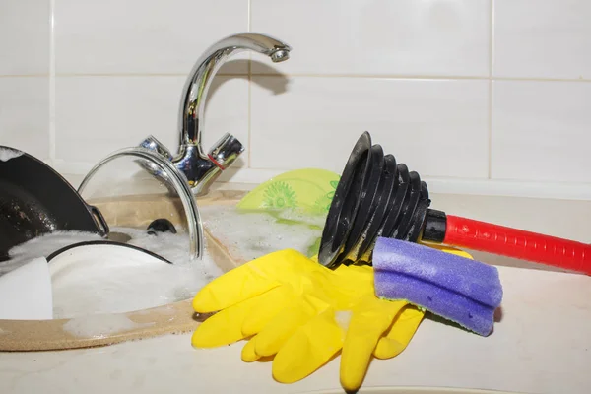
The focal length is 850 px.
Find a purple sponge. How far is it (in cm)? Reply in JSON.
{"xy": [437, 283], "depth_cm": 72.2}
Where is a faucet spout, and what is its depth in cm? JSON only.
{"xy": [195, 111], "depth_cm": 104.1}
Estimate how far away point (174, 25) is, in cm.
114.4
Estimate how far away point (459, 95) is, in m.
1.101
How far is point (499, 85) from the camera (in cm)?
109.4
